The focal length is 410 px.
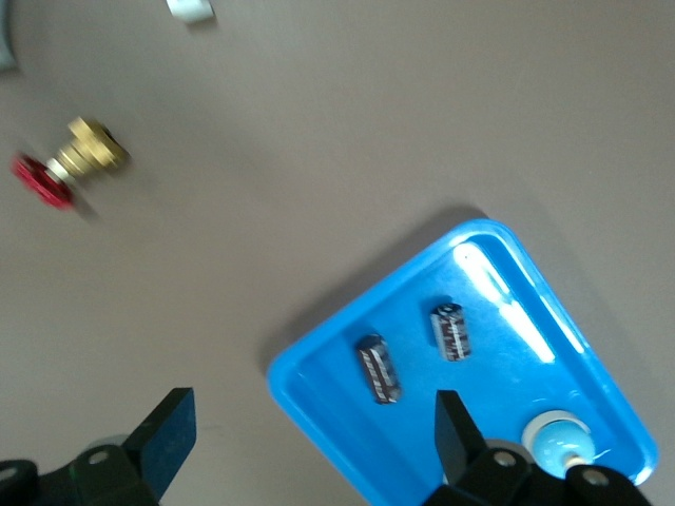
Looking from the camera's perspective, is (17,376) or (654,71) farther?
(17,376)

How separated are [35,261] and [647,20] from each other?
1.899ft

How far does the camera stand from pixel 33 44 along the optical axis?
1.107 ft

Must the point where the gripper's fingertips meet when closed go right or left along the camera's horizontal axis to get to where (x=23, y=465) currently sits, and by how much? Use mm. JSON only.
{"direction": "left", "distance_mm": 68}

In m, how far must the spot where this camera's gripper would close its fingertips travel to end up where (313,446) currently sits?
0.303

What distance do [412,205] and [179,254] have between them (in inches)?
8.69

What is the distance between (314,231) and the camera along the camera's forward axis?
1.237ft

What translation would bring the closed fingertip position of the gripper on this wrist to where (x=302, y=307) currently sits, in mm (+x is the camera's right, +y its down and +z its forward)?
(-27, -14, 231)

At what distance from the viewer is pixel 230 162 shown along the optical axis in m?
0.362

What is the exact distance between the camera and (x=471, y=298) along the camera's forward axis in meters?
0.390

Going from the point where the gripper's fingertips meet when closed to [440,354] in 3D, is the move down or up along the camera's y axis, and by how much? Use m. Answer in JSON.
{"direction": "down", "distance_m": 0.034}

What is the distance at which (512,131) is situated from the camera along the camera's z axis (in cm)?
35.7

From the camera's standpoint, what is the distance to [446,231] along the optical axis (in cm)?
37.8

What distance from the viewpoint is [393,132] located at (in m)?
0.357

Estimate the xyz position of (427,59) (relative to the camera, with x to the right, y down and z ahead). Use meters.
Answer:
(0.073, -0.167, 0.343)

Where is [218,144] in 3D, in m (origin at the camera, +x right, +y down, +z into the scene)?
(-0.107, -0.099, 0.358)

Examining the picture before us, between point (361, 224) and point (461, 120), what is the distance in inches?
4.93

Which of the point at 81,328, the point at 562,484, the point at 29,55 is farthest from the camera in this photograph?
the point at 81,328

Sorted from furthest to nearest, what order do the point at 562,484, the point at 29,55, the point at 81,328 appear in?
the point at 81,328, the point at 29,55, the point at 562,484

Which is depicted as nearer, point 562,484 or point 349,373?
point 562,484

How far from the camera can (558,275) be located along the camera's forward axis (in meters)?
0.388

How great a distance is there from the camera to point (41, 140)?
0.356 meters

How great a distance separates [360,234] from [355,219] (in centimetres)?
1.4

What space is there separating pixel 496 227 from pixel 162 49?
31.7 centimetres

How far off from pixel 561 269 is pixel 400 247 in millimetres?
156

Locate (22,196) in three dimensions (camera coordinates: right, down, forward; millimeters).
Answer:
(-288, -55, 367)
